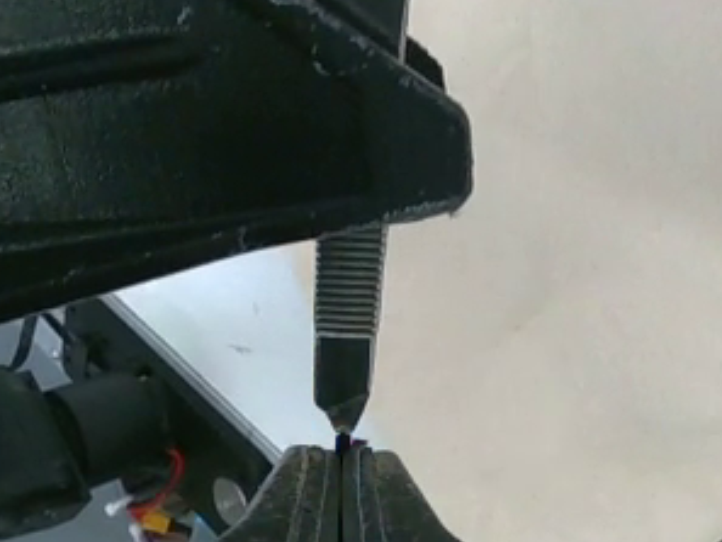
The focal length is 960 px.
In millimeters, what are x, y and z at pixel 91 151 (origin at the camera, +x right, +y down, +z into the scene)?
(-30, -13, 106)

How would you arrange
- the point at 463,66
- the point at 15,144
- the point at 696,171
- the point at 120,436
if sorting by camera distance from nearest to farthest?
1. the point at 15,144
2. the point at 696,171
3. the point at 463,66
4. the point at 120,436

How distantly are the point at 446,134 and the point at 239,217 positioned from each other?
0.026 meters

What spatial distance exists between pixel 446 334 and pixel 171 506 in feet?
0.862

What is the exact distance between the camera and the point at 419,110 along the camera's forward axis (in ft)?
0.363

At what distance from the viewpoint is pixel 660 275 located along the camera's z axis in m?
0.318

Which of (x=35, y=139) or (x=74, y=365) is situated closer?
(x=35, y=139)

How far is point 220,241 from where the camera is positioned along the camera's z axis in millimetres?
111

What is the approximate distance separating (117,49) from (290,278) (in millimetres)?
358

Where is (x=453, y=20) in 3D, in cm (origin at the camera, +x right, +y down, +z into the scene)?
(3.4, -9.1, 35.8)

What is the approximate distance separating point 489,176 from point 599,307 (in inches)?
2.52

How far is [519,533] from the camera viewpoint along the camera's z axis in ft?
1.254

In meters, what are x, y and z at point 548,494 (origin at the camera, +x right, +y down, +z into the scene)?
(0.073, 0.087, 0.368)

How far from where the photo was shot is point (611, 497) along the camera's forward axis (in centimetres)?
34.7

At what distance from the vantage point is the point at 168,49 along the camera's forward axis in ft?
0.337

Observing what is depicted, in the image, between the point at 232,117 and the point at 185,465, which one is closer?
the point at 232,117

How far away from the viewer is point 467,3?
1.156ft

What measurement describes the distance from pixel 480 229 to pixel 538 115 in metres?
0.051

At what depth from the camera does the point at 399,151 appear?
0.112 metres

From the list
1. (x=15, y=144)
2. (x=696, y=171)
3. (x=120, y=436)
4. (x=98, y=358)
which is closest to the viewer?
(x=15, y=144)

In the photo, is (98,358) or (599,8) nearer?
(599,8)

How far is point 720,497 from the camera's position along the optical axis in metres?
0.315

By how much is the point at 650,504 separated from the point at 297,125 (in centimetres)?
27.0
